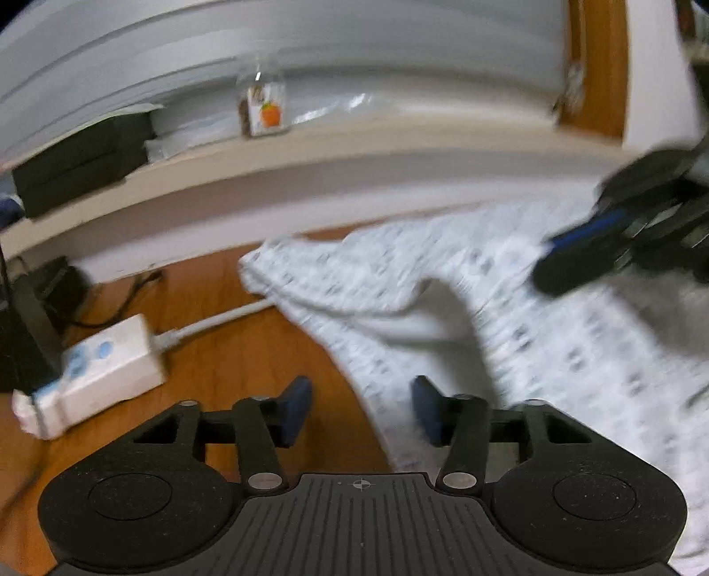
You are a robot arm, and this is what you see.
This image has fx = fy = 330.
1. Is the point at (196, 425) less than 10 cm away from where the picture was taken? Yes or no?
yes
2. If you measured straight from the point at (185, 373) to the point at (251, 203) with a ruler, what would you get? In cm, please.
20.0 cm
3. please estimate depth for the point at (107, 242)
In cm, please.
28.7 cm
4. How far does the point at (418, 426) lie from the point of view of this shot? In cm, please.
15.3 cm
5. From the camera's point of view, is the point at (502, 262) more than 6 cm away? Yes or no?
yes
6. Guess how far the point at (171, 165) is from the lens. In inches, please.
9.5 in
